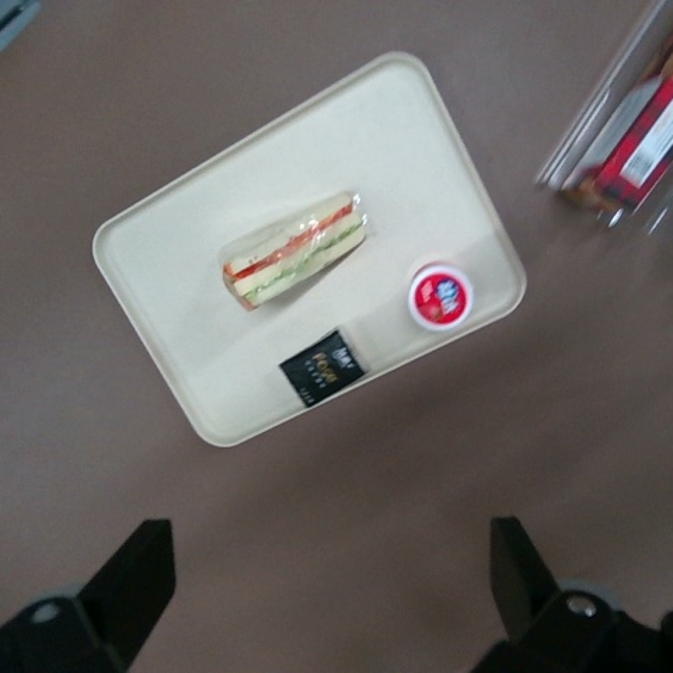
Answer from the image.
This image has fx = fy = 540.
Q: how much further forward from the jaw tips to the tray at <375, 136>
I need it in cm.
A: around 38.4 centimeters
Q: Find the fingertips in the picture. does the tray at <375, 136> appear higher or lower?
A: higher
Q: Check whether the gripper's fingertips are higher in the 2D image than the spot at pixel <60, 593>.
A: yes
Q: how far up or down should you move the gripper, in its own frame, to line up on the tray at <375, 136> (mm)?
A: up: 196 millimeters
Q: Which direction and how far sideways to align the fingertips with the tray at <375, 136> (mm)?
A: right: 12 millimeters
